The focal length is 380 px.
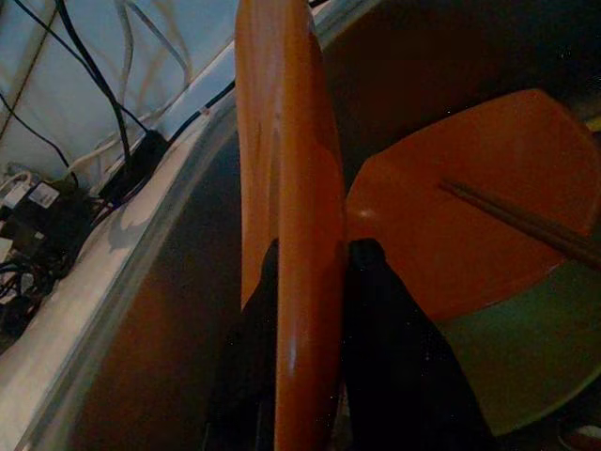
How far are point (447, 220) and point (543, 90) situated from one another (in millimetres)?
136

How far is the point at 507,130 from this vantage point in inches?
11.11

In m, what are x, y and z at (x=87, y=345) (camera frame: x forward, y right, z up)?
(0.262, -0.152, -0.088)

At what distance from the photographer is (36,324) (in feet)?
1.559

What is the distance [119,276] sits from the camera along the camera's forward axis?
0.310 meters

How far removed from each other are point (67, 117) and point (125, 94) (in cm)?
13.1

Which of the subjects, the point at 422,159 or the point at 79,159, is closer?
the point at 422,159

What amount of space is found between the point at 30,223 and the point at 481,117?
27.25 inches

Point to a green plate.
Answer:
[526,367]

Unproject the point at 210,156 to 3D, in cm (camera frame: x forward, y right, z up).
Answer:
(36.2, -8.8, 6.3)

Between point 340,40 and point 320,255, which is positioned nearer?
point 320,255

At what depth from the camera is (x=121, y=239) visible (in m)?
0.409

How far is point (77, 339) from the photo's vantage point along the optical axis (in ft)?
0.924

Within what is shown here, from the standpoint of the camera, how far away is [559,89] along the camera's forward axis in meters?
0.293

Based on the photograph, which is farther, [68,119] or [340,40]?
[68,119]

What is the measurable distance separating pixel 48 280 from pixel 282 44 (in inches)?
24.05

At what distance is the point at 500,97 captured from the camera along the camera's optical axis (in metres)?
0.303

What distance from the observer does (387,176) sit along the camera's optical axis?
1.122 feet
